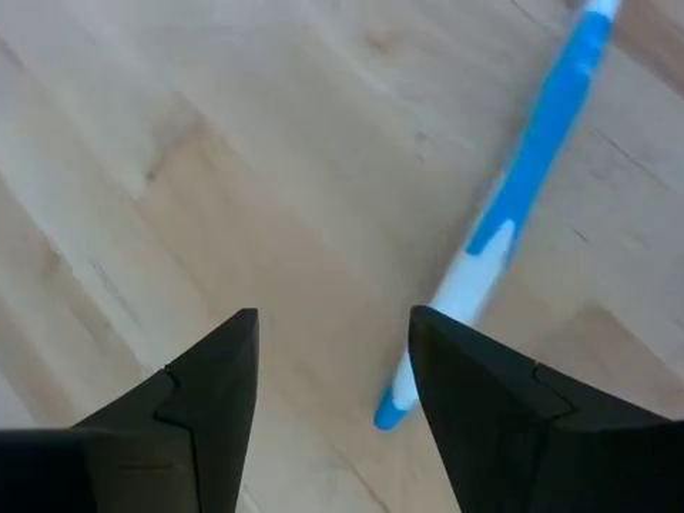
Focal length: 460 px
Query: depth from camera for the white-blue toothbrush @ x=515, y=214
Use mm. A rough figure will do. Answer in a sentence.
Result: From the lens, the white-blue toothbrush @ x=515, y=214 is about 119 millimeters away.
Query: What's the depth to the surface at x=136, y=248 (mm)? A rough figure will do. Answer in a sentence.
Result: From the viewpoint of this photo, the surface at x=136, y=248 is 170 millimeters away.
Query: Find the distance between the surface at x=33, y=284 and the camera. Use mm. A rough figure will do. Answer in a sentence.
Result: The camera is separated from the surface at x=33, y=284 by 193 millimeters.
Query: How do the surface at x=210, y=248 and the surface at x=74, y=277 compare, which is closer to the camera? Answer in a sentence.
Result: Looking at the surface at x=210, y=248 and the surface at x=74, y=277, what sits nearer the lens is the surface at x=210, y=248.
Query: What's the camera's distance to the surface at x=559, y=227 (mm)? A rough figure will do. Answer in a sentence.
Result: Measured from the camera, the surface at x=559, y=227 is 121 millimeters away.
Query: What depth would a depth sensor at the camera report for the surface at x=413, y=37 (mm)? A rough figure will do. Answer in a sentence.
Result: The distance from the camera to the surface at x=413, y=37 is 127 millimeters.
